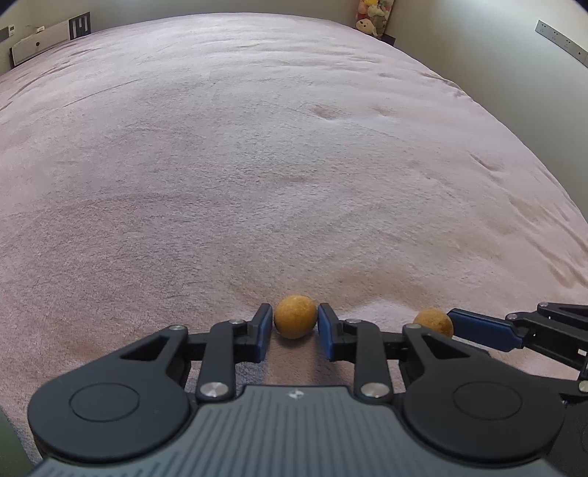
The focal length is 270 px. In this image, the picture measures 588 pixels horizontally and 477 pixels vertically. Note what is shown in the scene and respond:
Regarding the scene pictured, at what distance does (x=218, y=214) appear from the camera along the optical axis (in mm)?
203

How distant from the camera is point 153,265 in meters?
0.17

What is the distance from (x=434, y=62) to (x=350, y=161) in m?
1.90

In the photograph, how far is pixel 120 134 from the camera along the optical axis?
0.25m

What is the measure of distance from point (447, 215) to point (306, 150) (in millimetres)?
159

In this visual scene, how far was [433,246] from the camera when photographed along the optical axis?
0.714ft

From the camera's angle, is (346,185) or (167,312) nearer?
(167,312)

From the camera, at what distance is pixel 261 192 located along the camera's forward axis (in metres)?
0.22

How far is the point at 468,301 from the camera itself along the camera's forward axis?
0.622 ft

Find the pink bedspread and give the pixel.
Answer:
[257,165]

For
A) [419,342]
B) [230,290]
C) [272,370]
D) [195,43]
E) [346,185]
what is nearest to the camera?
[419,342]

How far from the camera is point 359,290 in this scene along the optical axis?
0.18 metres

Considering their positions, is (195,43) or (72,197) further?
(195,43)

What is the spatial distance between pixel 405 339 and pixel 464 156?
1.219ft

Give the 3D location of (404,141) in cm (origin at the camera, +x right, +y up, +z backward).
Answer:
(14.1, 13.7, -32.1)

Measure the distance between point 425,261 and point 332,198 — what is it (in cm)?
9.5

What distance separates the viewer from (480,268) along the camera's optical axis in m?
0.21

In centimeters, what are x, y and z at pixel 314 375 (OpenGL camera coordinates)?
(1.0, -7.6, -14.6)
